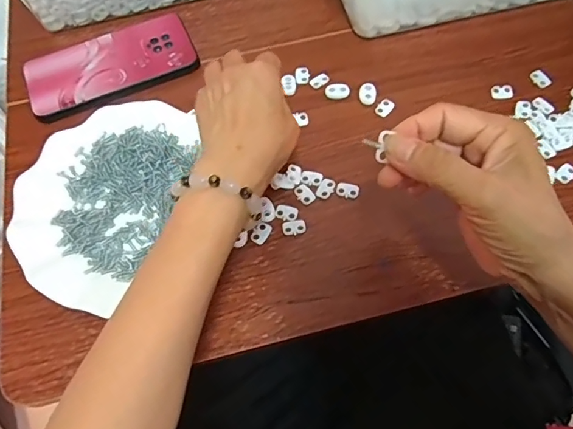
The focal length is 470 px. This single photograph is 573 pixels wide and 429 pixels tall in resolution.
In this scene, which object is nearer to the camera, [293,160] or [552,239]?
[552,239]

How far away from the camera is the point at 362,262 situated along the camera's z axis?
1.235 feet

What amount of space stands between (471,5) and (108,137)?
0.38m

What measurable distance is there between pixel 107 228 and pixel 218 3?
288 mm

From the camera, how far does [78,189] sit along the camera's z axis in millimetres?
400

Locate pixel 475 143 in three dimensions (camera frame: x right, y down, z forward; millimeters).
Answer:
(111, -41, 273)

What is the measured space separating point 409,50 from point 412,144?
0.24m

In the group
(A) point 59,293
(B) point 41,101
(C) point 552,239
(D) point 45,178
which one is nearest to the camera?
(C) point 552,239

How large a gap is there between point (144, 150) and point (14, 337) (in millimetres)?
179

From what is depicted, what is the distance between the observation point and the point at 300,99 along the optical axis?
445mm

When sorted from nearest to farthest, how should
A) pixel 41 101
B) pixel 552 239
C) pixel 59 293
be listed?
pixel 552 239 → pixel 59 293 → pixel 41 101

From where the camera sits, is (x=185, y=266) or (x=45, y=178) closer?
(x=185, y=266)

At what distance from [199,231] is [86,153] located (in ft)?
0.62

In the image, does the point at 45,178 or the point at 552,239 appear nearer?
the point at 552,239

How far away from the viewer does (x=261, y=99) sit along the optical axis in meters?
0.33

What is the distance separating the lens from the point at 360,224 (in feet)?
1.28

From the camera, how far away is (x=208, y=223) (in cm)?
28.5

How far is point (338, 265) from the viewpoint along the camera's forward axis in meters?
0.38

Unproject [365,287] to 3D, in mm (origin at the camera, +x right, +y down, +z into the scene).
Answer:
(62, 58, 367)

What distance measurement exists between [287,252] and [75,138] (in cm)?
21.2

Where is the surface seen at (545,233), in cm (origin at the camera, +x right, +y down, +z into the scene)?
(13.9, 1.0, 25.0)

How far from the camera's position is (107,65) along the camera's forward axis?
0.46 meters

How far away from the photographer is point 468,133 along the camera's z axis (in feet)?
0.90
